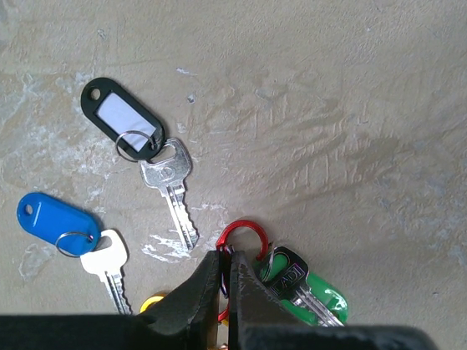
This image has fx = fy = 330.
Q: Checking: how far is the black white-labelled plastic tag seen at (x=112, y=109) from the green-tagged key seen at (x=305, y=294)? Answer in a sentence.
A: My estimate is 0.125 m.
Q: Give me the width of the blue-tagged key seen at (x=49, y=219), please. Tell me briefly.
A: Maybe 0.022 m.
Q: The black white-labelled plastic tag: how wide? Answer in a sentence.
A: I'd estimate 0.022 m.
